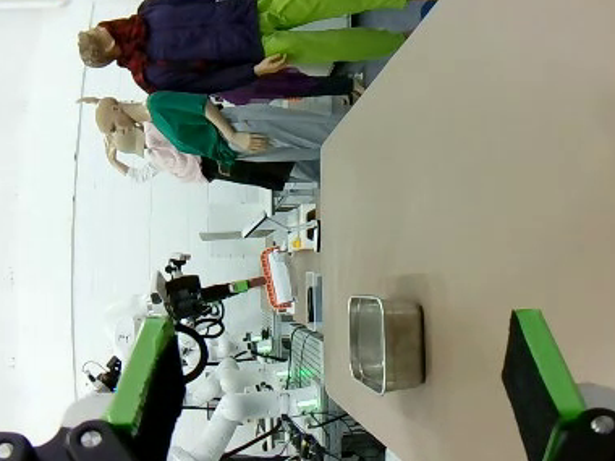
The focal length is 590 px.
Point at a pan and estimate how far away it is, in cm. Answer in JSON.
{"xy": [384, 342], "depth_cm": 68.7}
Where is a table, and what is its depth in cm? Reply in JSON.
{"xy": [562, 99], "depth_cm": 44.0}
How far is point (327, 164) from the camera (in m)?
1.318
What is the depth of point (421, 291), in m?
0.731
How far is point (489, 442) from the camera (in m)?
0.525
